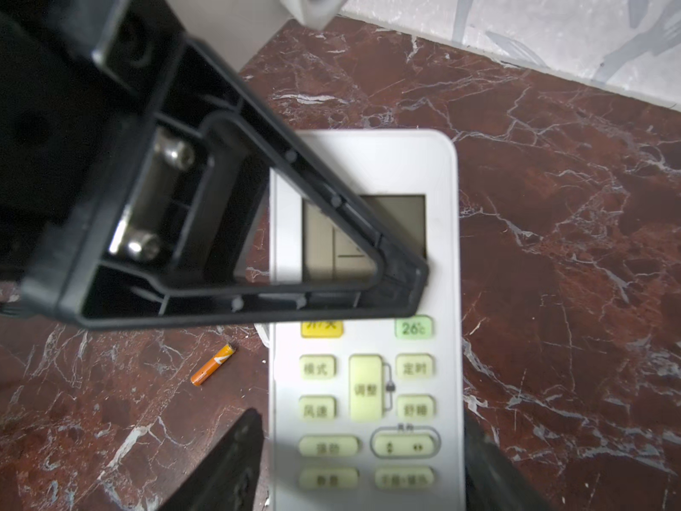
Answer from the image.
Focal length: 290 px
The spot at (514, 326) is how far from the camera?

About 0.239 meters from the camera.

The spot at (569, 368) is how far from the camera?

About 0.217 meters from the camera.

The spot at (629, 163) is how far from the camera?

About 0.283 meters from the camera.

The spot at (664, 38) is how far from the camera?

About 0.301 meters from the camera.

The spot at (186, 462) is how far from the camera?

About 0.246 meters from the camera.

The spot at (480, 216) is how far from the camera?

About 0.291 meters from the camera.

